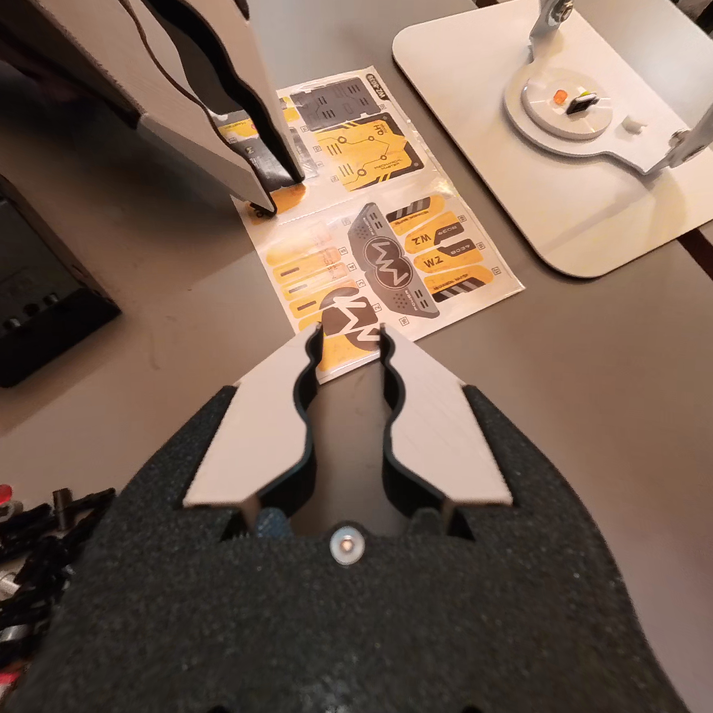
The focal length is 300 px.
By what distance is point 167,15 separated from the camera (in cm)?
12.7

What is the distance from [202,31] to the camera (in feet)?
0.43

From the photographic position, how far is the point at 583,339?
0.17 metres

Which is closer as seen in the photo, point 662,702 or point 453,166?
point 662,702

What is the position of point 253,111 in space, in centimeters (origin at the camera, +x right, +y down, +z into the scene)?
(-5.3, -12.4, 15.2)

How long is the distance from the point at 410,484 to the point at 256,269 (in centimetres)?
13.7

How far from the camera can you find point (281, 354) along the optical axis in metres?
0.11

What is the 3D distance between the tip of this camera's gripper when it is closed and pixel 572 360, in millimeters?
119

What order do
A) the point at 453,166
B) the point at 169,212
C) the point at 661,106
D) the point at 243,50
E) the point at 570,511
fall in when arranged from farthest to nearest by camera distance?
the point at 661,106 > the point at 453,166 > the point at 169,212 > the point at 243,50 > the point at 570,511

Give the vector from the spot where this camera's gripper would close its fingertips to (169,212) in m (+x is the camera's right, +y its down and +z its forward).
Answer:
(-0.104, -0.066, 0.014)

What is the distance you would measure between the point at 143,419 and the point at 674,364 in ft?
0.91

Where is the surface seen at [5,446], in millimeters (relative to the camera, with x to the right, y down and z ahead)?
(-151, 39, 128)

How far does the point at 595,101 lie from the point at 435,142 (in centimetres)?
10.7

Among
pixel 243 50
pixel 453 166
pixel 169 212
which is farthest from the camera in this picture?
pixel 453 166

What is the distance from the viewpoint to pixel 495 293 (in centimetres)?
17.0

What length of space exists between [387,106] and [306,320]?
16.4 centimetres

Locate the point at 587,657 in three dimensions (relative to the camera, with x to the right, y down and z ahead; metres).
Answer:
(0.031, 0.041, 0.040)

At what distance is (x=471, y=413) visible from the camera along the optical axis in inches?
3.35

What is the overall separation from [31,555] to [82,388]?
66 mm

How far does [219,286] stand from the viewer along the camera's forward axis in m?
0.16

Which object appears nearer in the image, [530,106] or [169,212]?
[169,212]

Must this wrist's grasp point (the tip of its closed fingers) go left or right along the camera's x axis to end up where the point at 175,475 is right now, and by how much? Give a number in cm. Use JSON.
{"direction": "left", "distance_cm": 4.1}

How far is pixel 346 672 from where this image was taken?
3.9 centimetres

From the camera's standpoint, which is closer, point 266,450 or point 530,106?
point 266,450

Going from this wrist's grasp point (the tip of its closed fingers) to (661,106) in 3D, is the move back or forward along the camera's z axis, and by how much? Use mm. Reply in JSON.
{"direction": "forward", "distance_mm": 64}

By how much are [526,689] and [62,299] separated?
0.18 m

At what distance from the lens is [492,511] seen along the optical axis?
0.202ft
